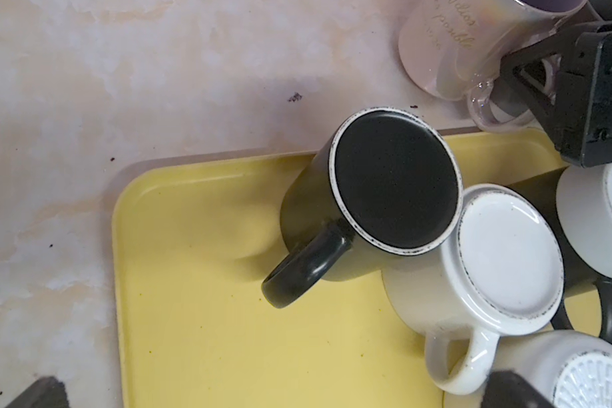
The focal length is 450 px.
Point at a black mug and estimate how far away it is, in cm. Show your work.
Pixel: (370, 205)
Opposite edges: (327, 143), (375, 269)
Apparent size = √((375 − 327)² + (269 − 143)²) = 135 px
Physical size ≈ 6.8 cm
Distance from the camera = focal length × physical size ÷ apparent size = 450 × 6.8 ÷ 135 = 22.7 cm
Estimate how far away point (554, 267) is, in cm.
26.4
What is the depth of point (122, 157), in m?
0.310
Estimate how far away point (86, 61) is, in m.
0.330
